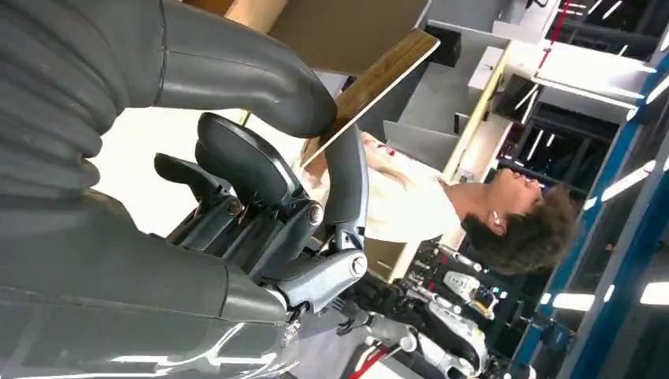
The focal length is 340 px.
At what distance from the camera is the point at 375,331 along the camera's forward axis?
1.840m

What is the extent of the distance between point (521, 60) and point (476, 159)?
2.848 feet

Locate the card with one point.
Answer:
(370, 83)

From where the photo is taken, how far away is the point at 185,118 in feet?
1.474

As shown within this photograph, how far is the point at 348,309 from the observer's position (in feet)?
6.409

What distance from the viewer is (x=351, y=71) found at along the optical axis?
375 mm

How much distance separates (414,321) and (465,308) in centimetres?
276.9

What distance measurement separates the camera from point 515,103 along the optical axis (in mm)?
2864

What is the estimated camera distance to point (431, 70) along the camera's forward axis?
335.9 cm

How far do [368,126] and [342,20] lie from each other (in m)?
2.594

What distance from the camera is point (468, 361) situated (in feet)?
5.393

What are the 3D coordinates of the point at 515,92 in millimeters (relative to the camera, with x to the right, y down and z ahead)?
(1533, -843, 2879)

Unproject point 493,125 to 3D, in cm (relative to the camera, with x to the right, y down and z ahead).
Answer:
(138.4, -58.4, 296.7)

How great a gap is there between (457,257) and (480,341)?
2706 millimetres

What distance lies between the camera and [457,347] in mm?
1735
